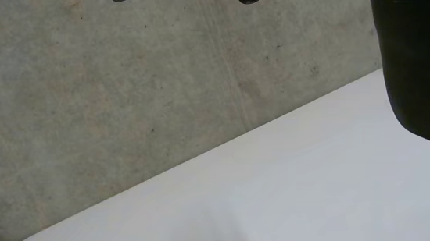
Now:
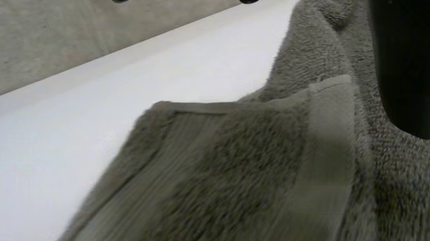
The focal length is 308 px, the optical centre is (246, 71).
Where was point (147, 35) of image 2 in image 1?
[281, 112]
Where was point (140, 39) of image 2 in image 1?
[275, 115]
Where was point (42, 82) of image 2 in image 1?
[207, 155]
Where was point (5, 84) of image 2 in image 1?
[181, 155]
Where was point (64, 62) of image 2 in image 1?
[220, 137]
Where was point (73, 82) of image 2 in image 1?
[236, 162]
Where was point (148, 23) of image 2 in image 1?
[282, 102]
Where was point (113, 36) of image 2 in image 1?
[256, 114]
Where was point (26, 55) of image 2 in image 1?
[196, 133]
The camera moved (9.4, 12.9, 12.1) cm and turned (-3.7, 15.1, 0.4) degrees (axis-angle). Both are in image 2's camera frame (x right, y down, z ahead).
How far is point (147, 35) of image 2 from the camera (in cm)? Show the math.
In image 1: (281, 112)
Lens distortion: small
Without the rotation = (281, 112) rotated by (3.7, -15.1, -0.4) degrees = (200, 92)
Disparity in y = 92 - 35 = 57 px
Pixels from centre = 92 - 71 = 21 px
Depth = (focal length * move down - pixels from centre * move ahead) / disparity = (308 * 12.9 - 21 * 12.1) / 57 = (3973.2 - 254.1) / 57 = 3719.1 / 57 = 65.2 cm
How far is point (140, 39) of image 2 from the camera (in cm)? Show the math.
In image 1: (275, 115)
Lens distortion: small
Without the rotation = (275, 115) rotated by (3.7, -15.1, -0.4) degrees = (194, 95)
Disparity in y = 95 - 39 = 56 px
Pixels from centre = 95 - 71 = 24 px
Depth = (focal length * move down - pixels from centre * move ahead) / disparity = (308 * 12.9 - 24 * 12.1) / 56 = (3973.2 - 290.4) / 56 = 3682.8 / 56 = 65.8 cm
